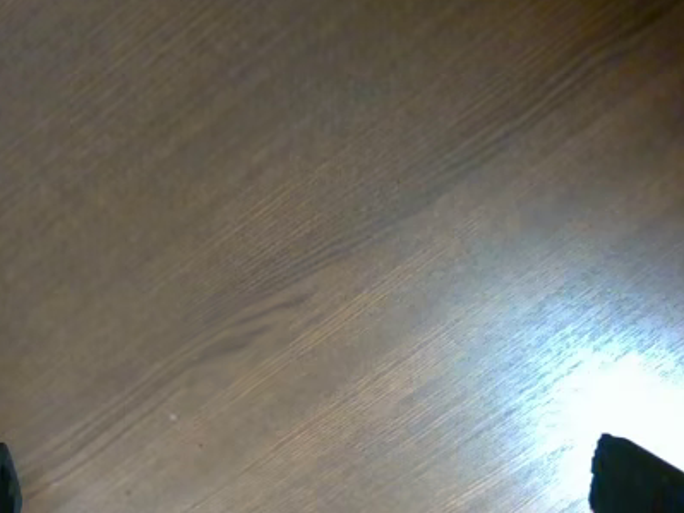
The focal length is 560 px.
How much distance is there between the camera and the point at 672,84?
397 millimetres

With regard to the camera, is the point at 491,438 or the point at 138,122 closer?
the point at 138,122

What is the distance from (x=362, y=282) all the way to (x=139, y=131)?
0.181 meters

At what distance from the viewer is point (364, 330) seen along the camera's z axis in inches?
15.26

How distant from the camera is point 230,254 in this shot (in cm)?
37.4

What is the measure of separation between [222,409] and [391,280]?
0.148 meters

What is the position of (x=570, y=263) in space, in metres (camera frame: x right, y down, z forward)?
(0.155, 0.005, 0.399)

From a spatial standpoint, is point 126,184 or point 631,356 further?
point 631,356

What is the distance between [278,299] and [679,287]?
0.913 feet

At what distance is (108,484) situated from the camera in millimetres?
377

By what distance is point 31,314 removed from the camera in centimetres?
36.2

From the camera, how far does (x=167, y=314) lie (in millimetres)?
372

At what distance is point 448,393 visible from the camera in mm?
398

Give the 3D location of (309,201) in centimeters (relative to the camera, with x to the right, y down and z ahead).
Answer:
(-2.3, -3.7, 37.7)

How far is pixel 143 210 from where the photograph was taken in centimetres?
36.5

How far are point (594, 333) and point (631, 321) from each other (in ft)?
0.090

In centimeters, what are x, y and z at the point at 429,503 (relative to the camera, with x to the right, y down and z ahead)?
(6.2, 17.8, 40.3)

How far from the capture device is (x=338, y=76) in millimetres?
373

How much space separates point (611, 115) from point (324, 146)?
0.193 metres

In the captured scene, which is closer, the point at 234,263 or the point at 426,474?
the point at 234,263

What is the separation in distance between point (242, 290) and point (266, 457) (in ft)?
0.395
